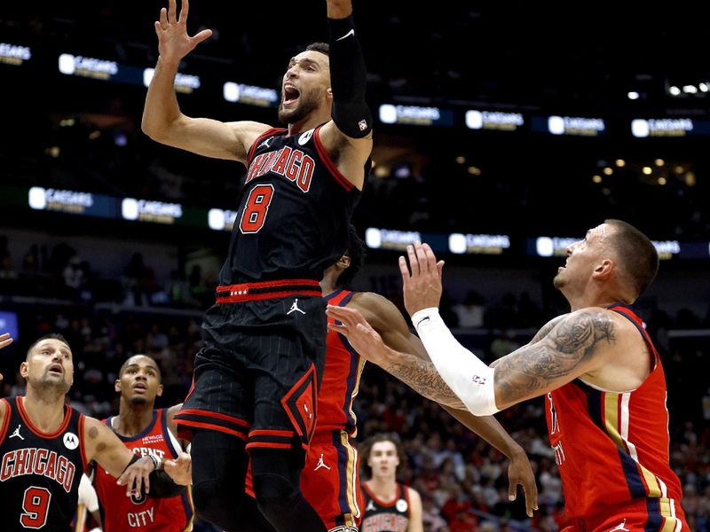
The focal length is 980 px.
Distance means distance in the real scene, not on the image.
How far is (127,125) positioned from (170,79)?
18990 millimetres

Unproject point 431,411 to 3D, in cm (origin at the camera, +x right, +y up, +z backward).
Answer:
(147, -280, -1881)

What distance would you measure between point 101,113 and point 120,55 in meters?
3.34

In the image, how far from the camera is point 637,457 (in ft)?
12.7

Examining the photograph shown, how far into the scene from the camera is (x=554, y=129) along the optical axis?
2384 cm

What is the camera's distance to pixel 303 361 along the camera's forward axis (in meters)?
3.89

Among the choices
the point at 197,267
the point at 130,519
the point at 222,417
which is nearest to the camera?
the point at 222,417

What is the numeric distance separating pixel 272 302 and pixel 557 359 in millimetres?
1136

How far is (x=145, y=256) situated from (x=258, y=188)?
18361mm

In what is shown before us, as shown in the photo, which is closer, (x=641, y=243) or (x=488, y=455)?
(x=641, y=243)

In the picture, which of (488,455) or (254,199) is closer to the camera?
(254,199)

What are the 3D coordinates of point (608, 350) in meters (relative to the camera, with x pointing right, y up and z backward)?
(0.98, -0.33, -3.80)

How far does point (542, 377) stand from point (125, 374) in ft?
15.0

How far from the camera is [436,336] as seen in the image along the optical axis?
385 centimetres

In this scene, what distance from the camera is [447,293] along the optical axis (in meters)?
24.6

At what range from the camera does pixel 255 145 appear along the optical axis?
175 inches

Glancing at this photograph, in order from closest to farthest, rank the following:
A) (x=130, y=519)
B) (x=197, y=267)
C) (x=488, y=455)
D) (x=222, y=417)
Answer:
(x=222, y=417) → (x=130, y=519) → (x=488, y=455) → (x=197, y=267)

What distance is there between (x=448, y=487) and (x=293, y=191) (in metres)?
11.7

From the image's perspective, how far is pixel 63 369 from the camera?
6.73m

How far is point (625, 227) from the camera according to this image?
424 cm

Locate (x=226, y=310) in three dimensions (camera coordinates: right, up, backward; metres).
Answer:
(-0.52, -0.18, -4.00)

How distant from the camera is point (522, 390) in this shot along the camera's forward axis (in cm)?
375
